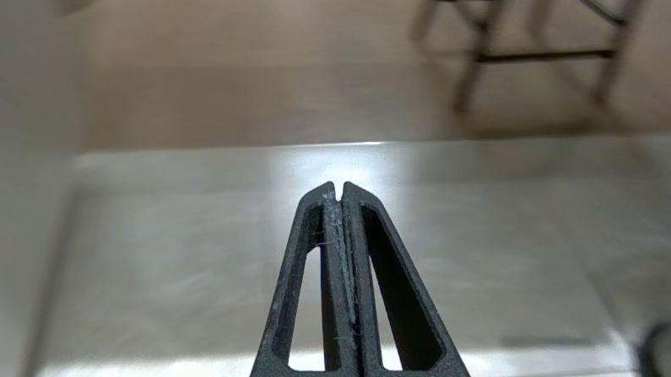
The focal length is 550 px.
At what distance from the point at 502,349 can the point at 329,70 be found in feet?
3.02

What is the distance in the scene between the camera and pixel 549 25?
6.197 ft

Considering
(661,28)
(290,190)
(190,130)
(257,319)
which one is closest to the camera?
(257,319)

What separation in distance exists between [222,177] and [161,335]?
41.2cm

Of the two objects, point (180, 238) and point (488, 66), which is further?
point (488, 66)

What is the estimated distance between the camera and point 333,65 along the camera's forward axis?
5.189 ft

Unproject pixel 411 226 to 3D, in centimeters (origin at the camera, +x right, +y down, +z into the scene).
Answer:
(15.1, 7.9, 113.1)

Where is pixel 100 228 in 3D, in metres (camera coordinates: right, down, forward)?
(-0.466, 0.080, 1.056)

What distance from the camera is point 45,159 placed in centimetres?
86.3

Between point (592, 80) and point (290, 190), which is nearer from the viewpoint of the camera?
point (290, 190)

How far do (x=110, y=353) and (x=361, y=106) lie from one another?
2.851ft

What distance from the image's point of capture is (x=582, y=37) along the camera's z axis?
1.84 m

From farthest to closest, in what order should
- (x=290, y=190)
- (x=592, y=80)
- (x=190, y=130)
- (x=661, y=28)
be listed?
(x=661, y=28) > (x=592, y=80) > (x=190, y=130) > (x=290, y=190)

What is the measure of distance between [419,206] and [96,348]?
68.8 cm

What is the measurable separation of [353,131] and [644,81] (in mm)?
875

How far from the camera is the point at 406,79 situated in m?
1.55

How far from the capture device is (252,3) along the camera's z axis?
1835 millimetres

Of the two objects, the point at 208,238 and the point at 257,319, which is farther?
the point at 208,238

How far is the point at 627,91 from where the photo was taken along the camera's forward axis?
1580 millimetres

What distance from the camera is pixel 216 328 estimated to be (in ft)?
2.99

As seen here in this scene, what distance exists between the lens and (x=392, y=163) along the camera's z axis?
1279 millimetres

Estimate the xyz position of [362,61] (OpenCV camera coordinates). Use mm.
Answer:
(71, -357, 1608)

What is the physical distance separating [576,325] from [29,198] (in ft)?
3.03
